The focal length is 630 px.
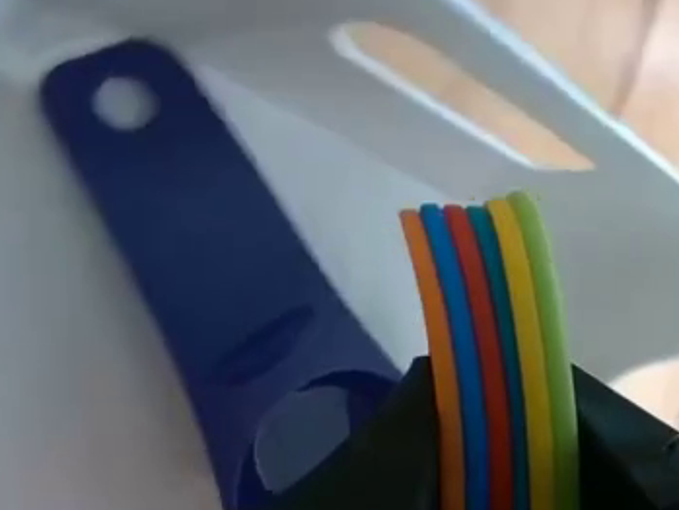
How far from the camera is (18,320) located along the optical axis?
134 mm

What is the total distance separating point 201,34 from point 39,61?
0.101ft

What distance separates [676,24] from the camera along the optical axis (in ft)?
0.71

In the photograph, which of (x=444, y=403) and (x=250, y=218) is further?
(x=250, y=218)

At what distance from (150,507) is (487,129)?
0.13 meters

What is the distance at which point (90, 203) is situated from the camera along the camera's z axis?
13.7cm

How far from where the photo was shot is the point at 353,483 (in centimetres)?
6.3

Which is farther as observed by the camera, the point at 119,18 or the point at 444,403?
the point at 119,18

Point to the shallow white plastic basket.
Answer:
[600,213]

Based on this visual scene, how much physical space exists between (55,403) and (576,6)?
0.586 ft

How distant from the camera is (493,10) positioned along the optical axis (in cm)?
17.6

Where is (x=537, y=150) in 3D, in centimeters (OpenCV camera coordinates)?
(6.2, -3.2, 19.1)

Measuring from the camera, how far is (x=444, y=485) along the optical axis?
77 mm

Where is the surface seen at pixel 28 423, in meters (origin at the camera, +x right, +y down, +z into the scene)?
(-0.062, 0.034, 0.138)

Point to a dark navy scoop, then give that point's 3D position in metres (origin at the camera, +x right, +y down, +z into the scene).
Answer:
[201,281], at (-0.029, 0.006, 0.141)

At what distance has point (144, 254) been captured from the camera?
137 mm

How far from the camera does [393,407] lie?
82mm

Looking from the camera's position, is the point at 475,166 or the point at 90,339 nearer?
the point at 90,339

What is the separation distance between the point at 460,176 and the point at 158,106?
8.3 centimetres
